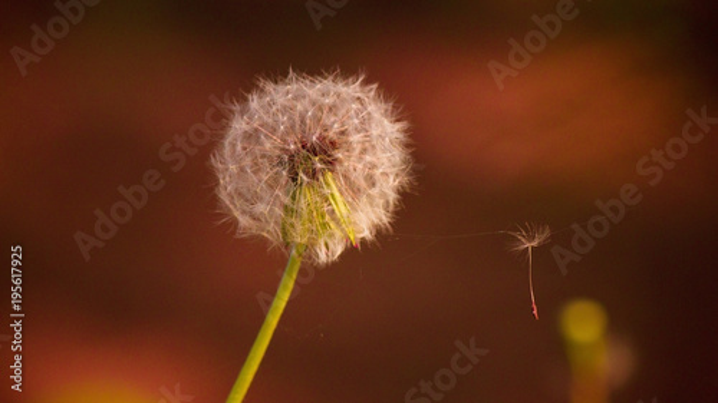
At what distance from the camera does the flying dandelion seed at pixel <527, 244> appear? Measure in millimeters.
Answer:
Approx. 182 millimeters
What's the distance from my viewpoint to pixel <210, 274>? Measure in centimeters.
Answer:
Approx. 19.1 centimeters
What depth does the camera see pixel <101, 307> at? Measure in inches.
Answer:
Approx. 7.3 inches
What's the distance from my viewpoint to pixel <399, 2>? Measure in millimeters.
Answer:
Approx. 196 millimeters
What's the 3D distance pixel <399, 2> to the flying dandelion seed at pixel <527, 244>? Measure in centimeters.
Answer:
Approx. 5.3 centimeters
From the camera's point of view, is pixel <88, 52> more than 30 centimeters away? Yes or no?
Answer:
No
